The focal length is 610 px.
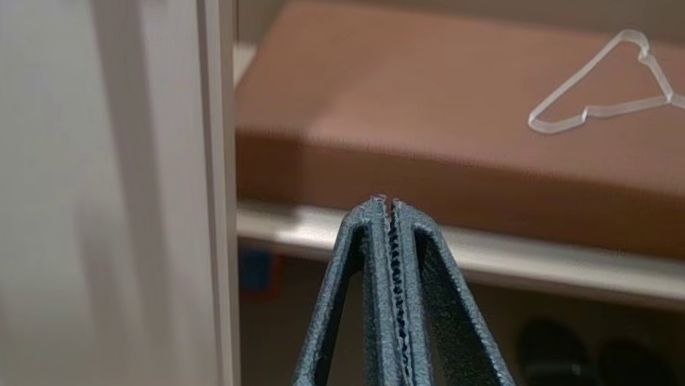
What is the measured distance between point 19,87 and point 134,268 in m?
0.182

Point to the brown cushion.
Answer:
(532, 139)

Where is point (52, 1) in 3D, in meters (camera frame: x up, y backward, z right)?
(0.127, -0.410, -0.195)

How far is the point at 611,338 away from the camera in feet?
3.336

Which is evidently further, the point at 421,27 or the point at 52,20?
the point at 421,27

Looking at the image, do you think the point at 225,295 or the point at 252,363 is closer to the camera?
the point at 225,295

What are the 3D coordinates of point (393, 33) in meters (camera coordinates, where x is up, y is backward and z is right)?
(0.222, -0.881, 0.068)

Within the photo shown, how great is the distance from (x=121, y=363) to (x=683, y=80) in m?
0.789

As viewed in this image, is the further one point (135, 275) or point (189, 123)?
point (135, 275)

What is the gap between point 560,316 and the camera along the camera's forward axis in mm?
1060

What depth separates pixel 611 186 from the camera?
2.018 feet

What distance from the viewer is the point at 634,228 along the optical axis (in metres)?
0.636

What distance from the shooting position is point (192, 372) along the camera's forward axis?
24.31 inches

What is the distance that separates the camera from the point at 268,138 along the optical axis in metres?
0.628

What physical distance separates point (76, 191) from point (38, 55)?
118mm

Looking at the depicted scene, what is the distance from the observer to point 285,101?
671 millimetres

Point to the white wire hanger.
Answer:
(612,90)

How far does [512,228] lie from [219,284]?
1.029 ft

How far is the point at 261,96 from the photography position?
678mm
